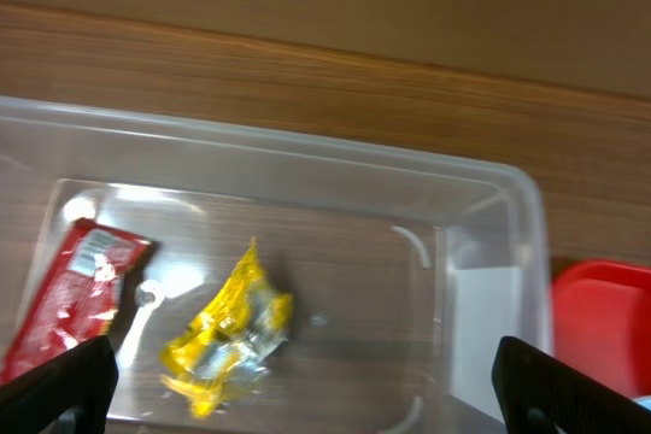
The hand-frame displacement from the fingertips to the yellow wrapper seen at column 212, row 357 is 0.057 m to the left, 0.109 m down and 0.105 m forward.
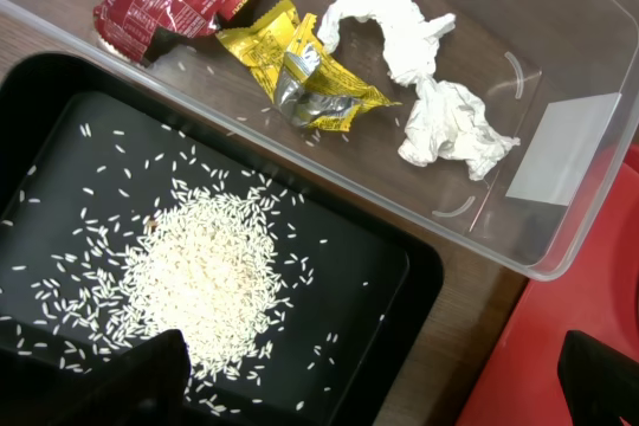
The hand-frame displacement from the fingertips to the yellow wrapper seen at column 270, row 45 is 0.068 m to the left, 0.061 m up and 0.198 m forward.
